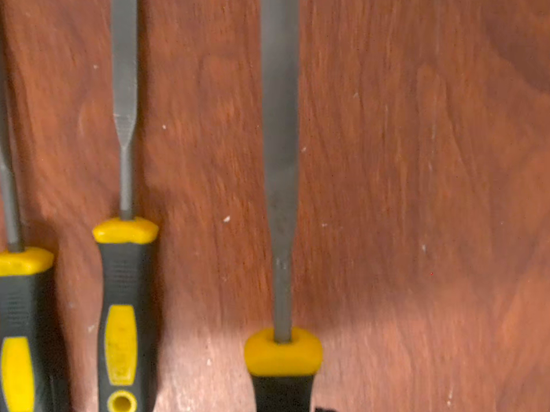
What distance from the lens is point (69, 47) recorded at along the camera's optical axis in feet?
0.374

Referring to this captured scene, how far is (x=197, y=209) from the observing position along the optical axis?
0.393 ft

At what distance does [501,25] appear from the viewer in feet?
0.376

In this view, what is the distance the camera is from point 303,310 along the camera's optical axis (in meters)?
0.124

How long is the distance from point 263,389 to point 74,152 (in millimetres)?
83

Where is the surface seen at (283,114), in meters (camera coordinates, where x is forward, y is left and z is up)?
(0.116, -0.003, 0.025)

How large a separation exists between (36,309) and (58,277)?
11 mm

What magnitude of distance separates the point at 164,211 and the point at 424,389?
0.334 ft

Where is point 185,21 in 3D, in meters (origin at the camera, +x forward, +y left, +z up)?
(0.113, 0.025, 0.049)

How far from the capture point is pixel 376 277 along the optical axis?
12.3cm

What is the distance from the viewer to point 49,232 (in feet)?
0.395

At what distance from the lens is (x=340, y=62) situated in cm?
11.5

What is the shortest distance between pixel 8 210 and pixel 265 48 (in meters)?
0.086

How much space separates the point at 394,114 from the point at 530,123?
0.043 metres

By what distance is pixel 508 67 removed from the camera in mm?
116

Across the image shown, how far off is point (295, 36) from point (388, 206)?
0.180 feet

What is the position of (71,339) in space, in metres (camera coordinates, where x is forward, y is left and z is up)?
(0.125, 0.064, -0.040)

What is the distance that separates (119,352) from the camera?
0.369 ft
